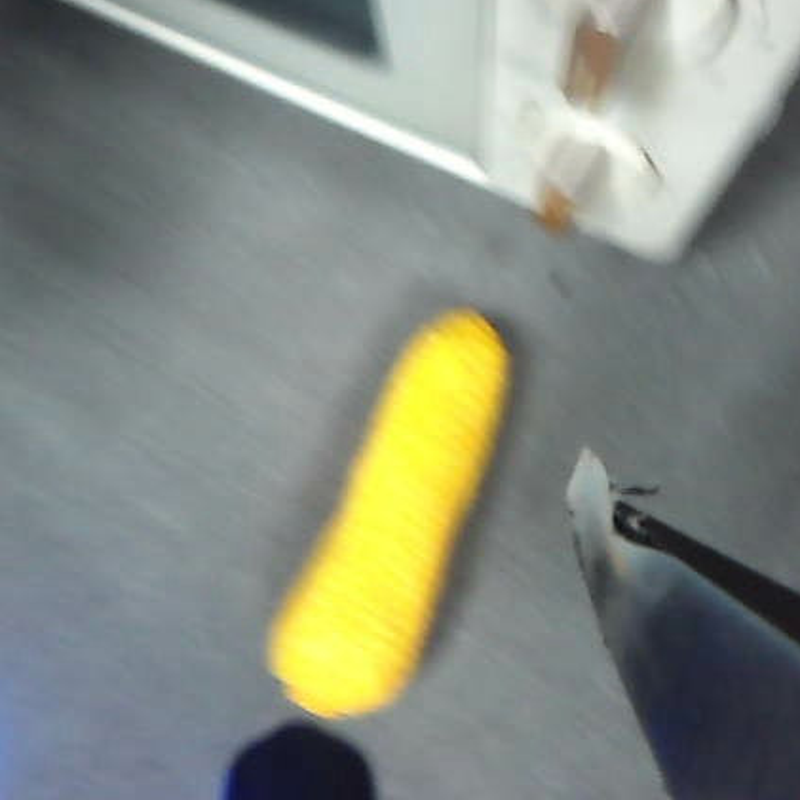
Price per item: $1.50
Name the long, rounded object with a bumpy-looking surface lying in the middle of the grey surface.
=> An ear of corn
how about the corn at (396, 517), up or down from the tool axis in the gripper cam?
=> down
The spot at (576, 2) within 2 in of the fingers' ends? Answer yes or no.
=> no
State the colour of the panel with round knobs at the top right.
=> White
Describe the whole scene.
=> A yellow ear of corn lies on a grey surface, slightly blurred. At the top is part of a white appliance with a dark window and a panel of knobs, and dark gripper parts show along the bottom and right edges.
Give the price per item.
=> $1.50
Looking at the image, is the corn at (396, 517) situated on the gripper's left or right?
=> right
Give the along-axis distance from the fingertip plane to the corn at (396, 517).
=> 4.8 in
